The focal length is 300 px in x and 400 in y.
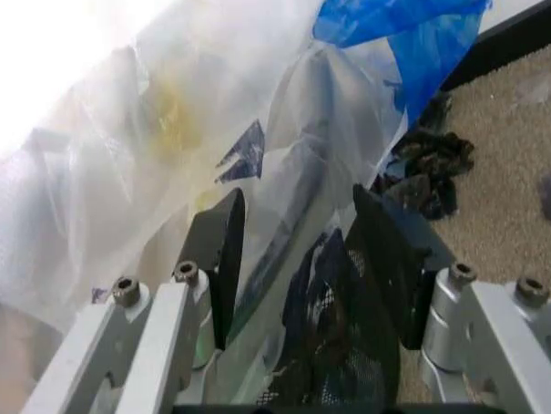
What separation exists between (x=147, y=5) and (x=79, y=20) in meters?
0.119

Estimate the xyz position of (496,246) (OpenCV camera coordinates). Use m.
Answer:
(0.243, 0.032, 0.325)

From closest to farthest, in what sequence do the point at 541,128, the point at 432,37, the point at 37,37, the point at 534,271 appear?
1. the point at 432,37
2. the point at 534,271
3. the point at 541,128
4. the point at 37,37

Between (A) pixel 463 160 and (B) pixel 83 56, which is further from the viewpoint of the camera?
(B) pixel 83 56

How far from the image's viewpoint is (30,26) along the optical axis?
456 millimetres

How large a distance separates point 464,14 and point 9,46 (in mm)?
647

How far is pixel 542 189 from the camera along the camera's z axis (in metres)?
0.328

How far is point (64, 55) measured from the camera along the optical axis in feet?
1.574

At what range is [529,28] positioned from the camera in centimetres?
39.1

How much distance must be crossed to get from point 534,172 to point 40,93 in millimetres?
768

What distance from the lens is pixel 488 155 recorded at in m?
0.377

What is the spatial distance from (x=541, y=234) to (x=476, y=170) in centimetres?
9.1

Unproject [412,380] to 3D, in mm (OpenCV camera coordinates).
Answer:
(144, 137, 310)

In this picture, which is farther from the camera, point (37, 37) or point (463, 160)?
point (37, 37)

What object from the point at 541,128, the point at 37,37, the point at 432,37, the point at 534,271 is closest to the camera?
the point at 432,37

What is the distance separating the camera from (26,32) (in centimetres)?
46.1

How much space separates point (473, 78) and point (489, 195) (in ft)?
0.512

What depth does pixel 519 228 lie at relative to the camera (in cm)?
32.1

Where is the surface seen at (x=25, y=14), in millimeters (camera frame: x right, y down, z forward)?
(-387, -225, 443)

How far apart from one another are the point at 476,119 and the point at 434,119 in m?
0.051

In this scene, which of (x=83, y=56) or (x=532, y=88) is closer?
(x=532, y=88)

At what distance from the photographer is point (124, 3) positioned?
1.383 ft

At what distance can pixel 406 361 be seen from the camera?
321mm
